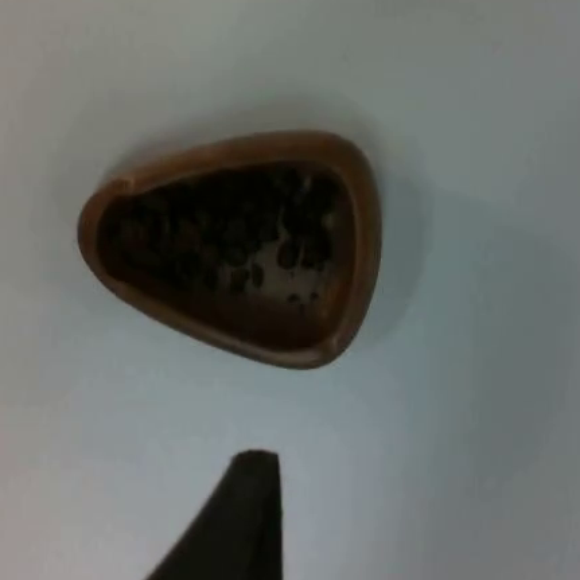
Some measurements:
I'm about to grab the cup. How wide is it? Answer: 9.4 centimetres.
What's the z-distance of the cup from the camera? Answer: 25.6 centimetres.
